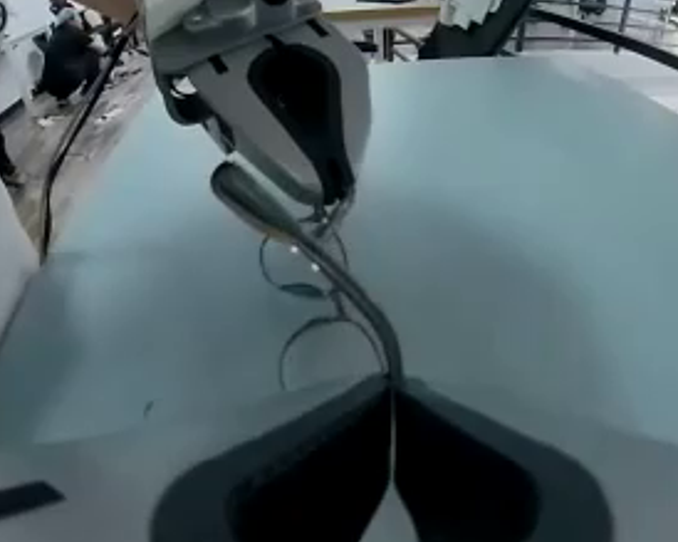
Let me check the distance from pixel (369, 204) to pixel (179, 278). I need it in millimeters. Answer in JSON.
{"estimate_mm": 166}
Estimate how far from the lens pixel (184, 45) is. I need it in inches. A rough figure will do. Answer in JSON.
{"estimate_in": 7}
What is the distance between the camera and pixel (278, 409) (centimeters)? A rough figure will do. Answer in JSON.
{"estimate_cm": 20}
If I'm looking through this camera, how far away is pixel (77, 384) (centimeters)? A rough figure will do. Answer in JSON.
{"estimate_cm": 22}
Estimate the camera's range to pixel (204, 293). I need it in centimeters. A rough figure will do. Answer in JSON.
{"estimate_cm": 27}
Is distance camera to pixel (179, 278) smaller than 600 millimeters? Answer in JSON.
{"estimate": true}
